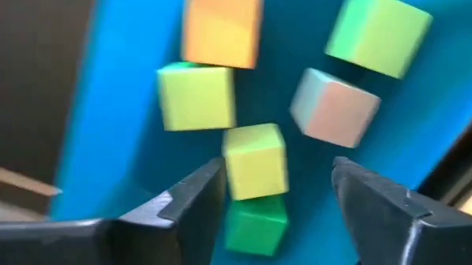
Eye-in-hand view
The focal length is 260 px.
Operator: If the picture were flipped upside down, would the yellow cube at x=253, y=145 be above the orange block at x=222, y=20?
a. no
b. yes
Robot: b.
Operator: If the robot collected items in top-down order as shown in the photo, which of the orange block at x=222, y=20 or the yellow cube at x=253, y=145 would be collected later?
a. the orange block
b. the yellow cube
Robot: b.
